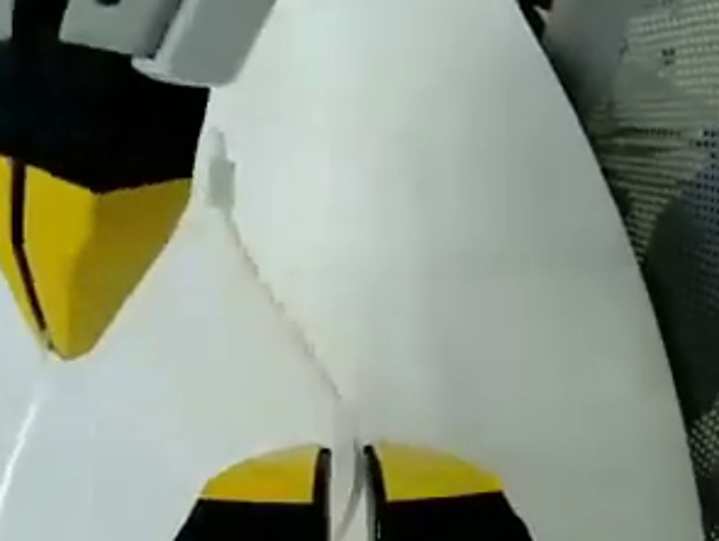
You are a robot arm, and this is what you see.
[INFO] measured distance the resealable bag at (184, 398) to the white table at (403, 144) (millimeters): 152
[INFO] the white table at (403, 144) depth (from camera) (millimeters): 241
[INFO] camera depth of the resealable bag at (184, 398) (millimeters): 203
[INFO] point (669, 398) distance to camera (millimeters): 144
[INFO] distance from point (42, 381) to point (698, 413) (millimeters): 295
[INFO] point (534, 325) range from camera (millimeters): 175
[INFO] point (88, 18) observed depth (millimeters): 66
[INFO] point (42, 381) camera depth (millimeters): 233
